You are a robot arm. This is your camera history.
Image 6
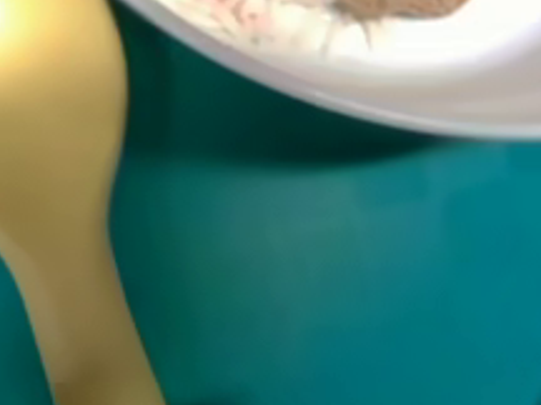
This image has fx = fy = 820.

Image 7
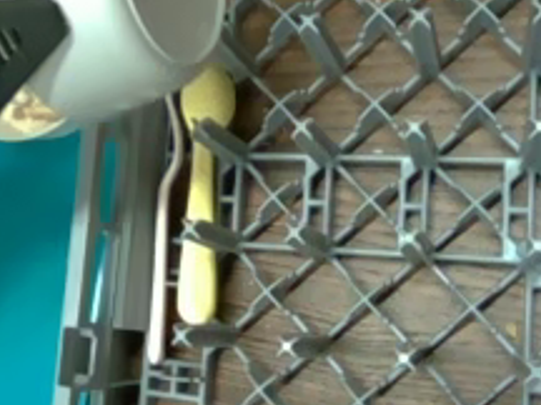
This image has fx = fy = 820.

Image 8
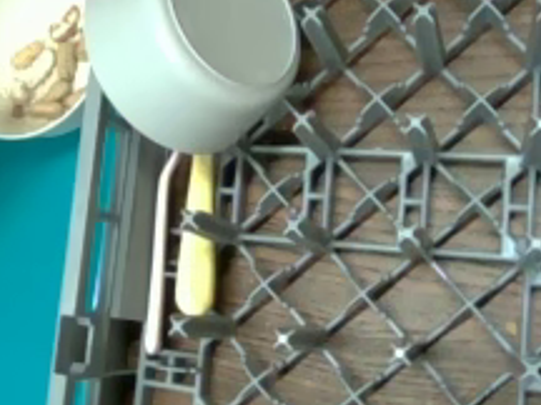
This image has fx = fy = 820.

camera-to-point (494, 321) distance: 43.6 cm
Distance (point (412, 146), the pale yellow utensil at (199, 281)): 13.5 cm
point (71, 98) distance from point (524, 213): 27.8 cm
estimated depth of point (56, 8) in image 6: 10.3 cm
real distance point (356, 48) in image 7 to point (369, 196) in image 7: 8.5 cm
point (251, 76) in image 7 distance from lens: 48.0 cm
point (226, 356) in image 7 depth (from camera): 46.4 cm
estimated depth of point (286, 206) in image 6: 12.4 cm
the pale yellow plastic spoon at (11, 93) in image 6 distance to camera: 10.2 cm
